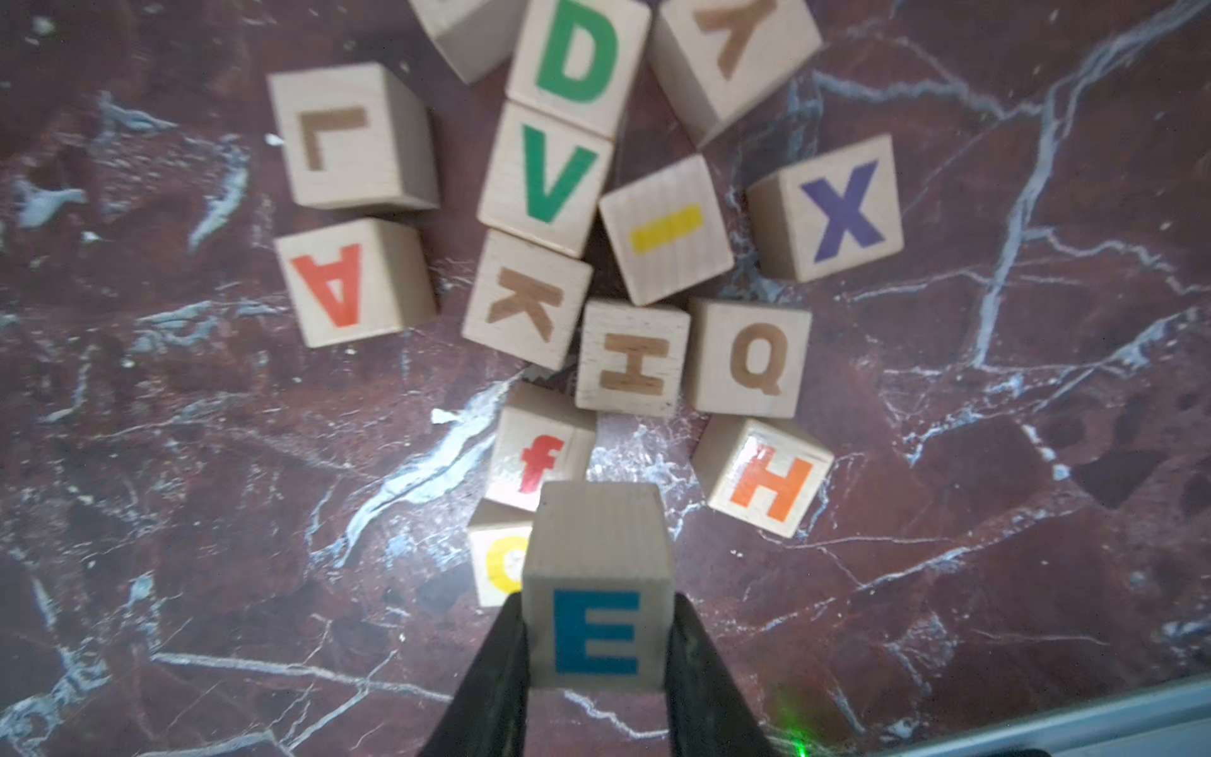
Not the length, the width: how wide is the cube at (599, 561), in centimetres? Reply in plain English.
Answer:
Edge to edge, the cube at (599, 561) spans 2.9 centimetres.
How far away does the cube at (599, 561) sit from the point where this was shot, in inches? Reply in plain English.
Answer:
The estimated depth of the cube at (599, 561) from the camera is 3.3 inches.
